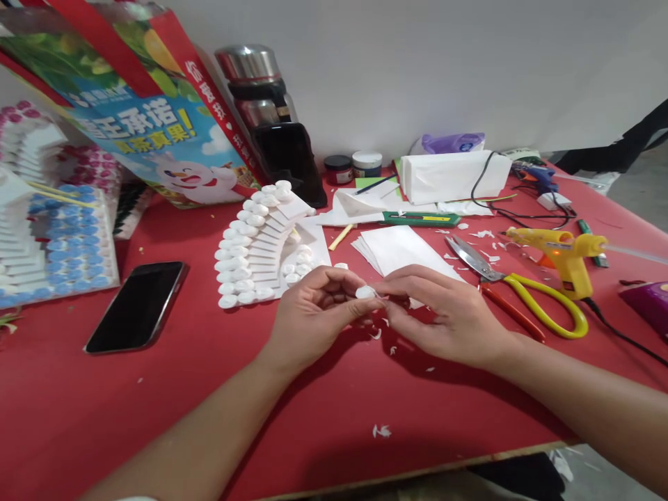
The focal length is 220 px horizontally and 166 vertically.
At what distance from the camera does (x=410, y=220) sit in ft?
1.13

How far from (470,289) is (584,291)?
194mm

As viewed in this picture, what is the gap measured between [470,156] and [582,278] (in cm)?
28.4

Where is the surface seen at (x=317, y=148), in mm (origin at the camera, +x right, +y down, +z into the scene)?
(-31, -270, 436)

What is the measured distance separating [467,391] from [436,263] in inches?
7.22

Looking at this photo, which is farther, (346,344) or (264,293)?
(264,293)

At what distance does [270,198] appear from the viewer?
29.6 centimetres

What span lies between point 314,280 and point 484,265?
238 mm

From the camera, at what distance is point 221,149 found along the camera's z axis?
0.33 meters

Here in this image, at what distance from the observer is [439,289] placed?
0.16m

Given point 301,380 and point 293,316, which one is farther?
point 301,380

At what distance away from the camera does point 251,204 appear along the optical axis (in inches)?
12.08

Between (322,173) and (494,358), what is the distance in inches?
17.88

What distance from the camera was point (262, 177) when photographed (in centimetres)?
40.6

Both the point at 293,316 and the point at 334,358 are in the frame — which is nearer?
the point at 293,316

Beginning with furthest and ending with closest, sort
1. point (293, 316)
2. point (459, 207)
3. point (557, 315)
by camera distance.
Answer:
point (459, 207), point (557, 315), point (293, 316)

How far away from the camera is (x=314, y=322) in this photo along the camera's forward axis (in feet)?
0.61

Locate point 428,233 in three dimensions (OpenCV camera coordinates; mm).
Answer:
(154, -37, 335)

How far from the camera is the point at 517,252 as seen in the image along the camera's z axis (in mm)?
290

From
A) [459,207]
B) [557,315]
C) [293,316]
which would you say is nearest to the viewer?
[293,316]

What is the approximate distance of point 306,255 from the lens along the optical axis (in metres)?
0.31

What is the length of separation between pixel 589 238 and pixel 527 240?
0.205 ft

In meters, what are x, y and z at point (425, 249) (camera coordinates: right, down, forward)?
(0.138, -0.001, 0.310)
